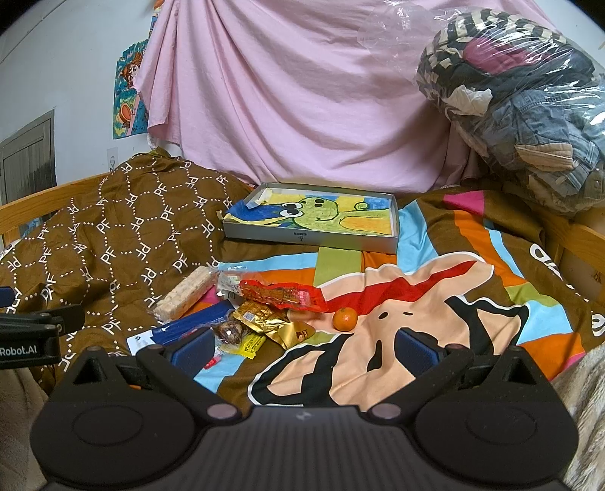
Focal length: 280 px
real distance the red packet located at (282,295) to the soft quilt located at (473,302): 27.3 centimeters
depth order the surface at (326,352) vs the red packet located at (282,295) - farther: the red packet located at (282,295)
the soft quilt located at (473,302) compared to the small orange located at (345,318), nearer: the soft quilt
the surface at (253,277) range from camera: 46.3 centimeters
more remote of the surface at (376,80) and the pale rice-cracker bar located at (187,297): the surface at (376,80)
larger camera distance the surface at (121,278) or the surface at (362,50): the surface at (362,50)
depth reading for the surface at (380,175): 68.4 centimeters
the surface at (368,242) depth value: 50.5 centimeters
